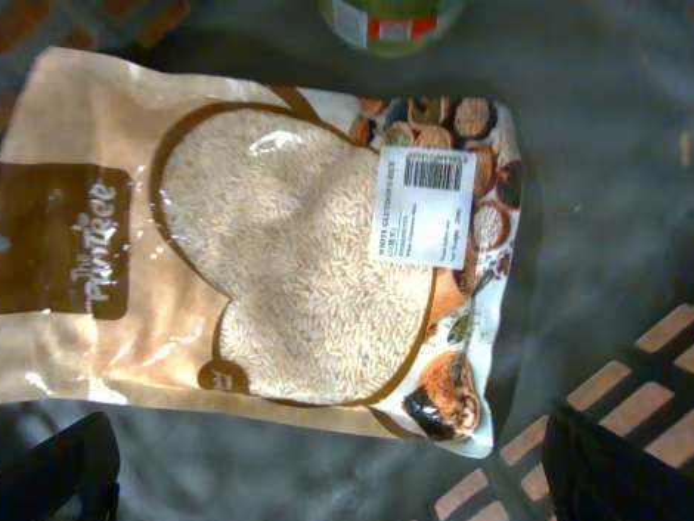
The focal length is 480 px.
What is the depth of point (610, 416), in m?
0.176
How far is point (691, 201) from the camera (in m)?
0.210
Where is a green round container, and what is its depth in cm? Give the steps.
Position in the image: (389, 28)
Opposite edges: (331, 28), (446, 28)
Apparent size = 446 − 331 = 115 px
Actual size ≈ 4.9 cm
Depth = focal length × actual size / apparent size = 480 × 4.9 / 115 = 20.5 cm
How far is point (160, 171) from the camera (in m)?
0.204
